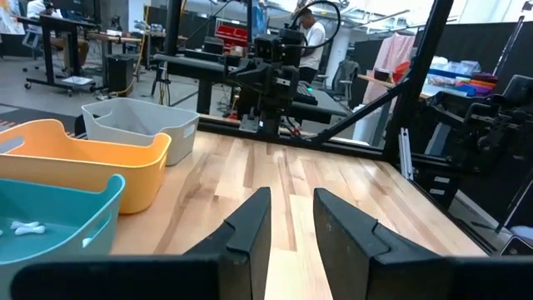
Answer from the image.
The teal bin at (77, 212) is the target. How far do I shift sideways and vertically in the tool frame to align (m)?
Shift 0.234 metres to the left and 0.116 metres down.
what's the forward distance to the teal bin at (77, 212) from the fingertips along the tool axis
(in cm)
17.1 centimetres or so.
